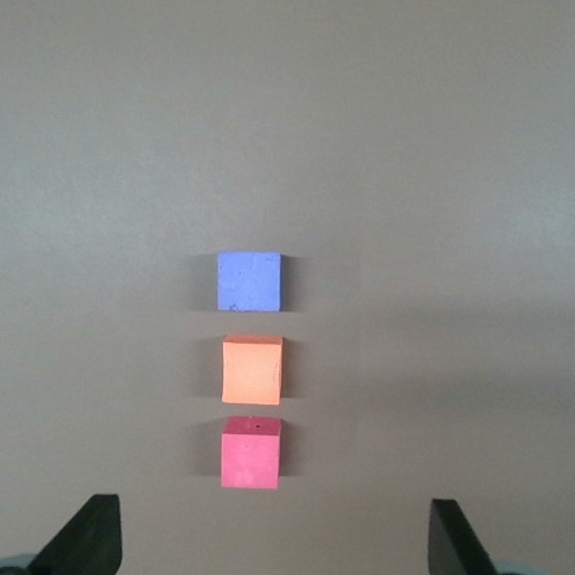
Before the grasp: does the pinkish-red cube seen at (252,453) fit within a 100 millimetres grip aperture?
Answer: yes
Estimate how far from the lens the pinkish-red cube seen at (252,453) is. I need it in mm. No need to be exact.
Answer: 548 millimetres
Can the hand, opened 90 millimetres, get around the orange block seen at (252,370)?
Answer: yes
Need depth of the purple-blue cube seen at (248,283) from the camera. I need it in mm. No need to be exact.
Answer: 522 millimetres
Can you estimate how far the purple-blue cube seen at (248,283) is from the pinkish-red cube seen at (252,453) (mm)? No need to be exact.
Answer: 178 millimetres
